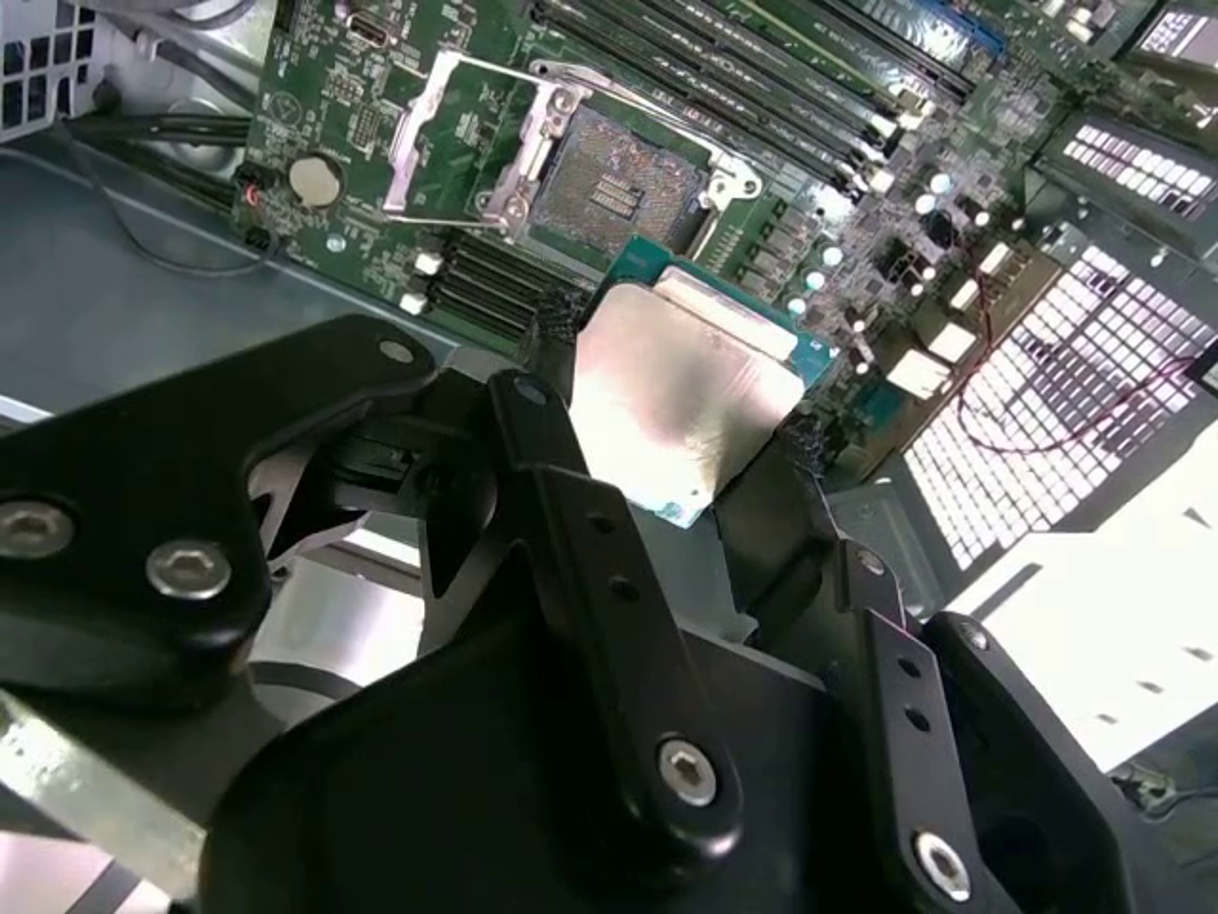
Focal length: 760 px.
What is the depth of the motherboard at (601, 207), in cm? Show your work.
Actual size ≈ 32.6 cm
Edges: (236, 207), (1021, 207)
Size in the image = 1021 − 236 = 785 px
Depth = focal length × actual size ÷ size in the image = 760 × 32.6 ÷ 785 = 31.6 cm
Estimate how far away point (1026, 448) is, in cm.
27.4
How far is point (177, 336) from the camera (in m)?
0.26
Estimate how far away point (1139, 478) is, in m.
0.22
